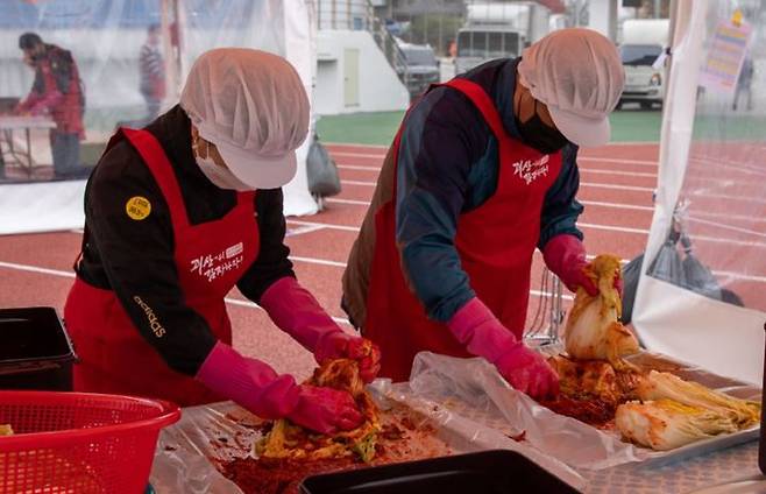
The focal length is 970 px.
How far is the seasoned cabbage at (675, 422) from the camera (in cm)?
196.1
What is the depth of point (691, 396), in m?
2.12
